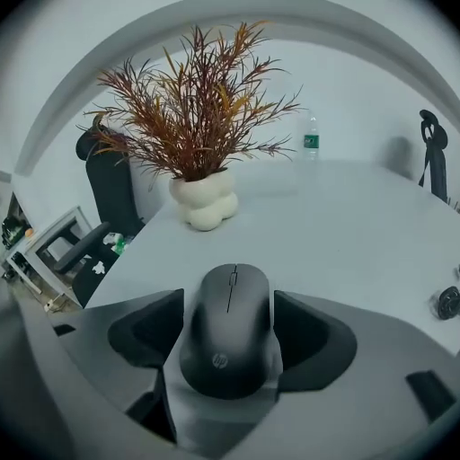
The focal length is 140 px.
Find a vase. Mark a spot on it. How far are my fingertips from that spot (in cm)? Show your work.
Where the fingertips would meet: at (218, 292), depth ≈ 10.7 cm
Vase: at (207, 201), depth ≈ 18.4 cm
Forward = object depth - fingertip depth = 18.4 - 10.7 = 7.7 cm
Right of the fingertips ≈ -2.0 cm
Down from the fingertips ≈ -8.9 cm
Total distance = √(forward² + right² + down²) = √(7.7² + (-2.0)² + (-8.9)²) = 11.9 cm
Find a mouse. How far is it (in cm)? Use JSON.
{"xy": [239, 330], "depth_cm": 7.3}
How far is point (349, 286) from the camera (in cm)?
10.3
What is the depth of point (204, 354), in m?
0.061
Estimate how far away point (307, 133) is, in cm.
46.3
